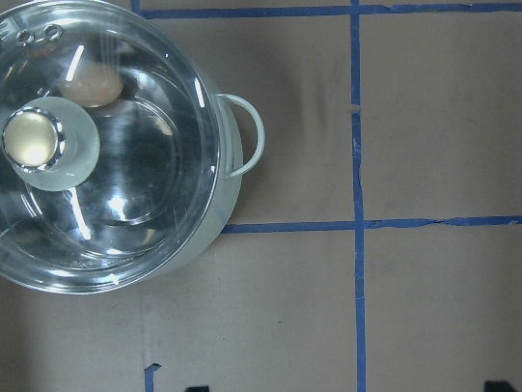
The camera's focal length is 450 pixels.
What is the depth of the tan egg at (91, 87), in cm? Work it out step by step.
Actual size ≈ 4.1 cm
Edge pixels: (91, 63), (91, 106)
Size in pixels = 106 - 63 = 43 px
Distance from the camera = focal length * actual size / size in pixels = 450 * 4.1 / 43 = 42.9 cm
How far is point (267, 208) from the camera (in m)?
0.50
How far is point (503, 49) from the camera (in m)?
0.50
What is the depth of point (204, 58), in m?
0.49
